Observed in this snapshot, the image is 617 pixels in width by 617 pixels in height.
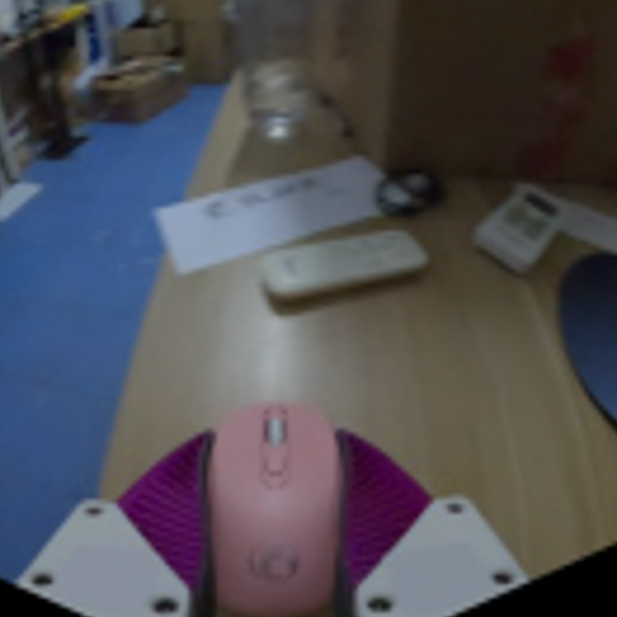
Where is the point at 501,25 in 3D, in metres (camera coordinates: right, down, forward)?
(0.181, -0.244, 0.270)

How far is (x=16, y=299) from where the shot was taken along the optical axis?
1.202 meters

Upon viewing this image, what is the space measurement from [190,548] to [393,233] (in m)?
0.270

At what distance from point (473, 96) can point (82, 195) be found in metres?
1.798

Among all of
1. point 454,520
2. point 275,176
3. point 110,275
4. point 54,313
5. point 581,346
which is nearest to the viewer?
point 454,520

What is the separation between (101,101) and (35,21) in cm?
74.7

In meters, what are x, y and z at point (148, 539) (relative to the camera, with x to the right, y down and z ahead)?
(-0.036, 0.055, 0.081)

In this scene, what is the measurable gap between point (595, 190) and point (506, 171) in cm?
16.0

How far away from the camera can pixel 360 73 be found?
1.255 ft

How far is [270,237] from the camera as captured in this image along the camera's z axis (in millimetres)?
322

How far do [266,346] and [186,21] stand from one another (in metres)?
3.070

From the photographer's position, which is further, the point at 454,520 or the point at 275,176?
the point at 275,176

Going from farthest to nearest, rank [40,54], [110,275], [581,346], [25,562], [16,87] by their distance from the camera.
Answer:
[16,87] > [40,54] > [110,275] > [25,562] > [581,346]

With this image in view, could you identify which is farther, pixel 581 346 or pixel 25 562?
pixel 25 562

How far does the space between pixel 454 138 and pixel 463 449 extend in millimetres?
293

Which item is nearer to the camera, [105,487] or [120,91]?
[105,487]

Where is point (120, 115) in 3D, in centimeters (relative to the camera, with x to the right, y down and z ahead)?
(-115.5, -119.7, 216.7)

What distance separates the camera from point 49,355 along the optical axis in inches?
41.99

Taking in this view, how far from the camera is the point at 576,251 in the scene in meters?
0.331

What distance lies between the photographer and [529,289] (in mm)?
294

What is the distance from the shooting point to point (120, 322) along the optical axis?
3.860 ft

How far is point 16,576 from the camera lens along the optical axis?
61.7 cm

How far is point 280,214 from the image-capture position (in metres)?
0.342
